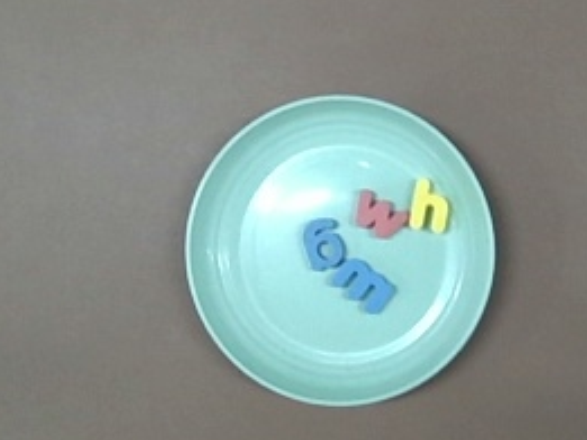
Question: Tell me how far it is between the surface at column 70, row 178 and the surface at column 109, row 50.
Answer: That's roughly 9.3 centimetres.

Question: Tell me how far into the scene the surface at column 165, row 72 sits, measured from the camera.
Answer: Roughly 60.8 centimetres from the viewpoint.

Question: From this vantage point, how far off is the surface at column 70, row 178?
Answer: Roughly 61.9 centimetres.

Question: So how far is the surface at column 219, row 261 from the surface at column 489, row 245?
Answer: About 17.8 centimetres.

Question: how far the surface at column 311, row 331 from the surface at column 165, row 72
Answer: Approximately 20.4 centimetres.

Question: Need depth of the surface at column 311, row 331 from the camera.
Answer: It's about 58.4 centimetres away.

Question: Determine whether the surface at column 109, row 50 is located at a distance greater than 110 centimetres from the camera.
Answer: No

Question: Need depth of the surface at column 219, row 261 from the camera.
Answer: Its depth is about 58.7 centimetres.

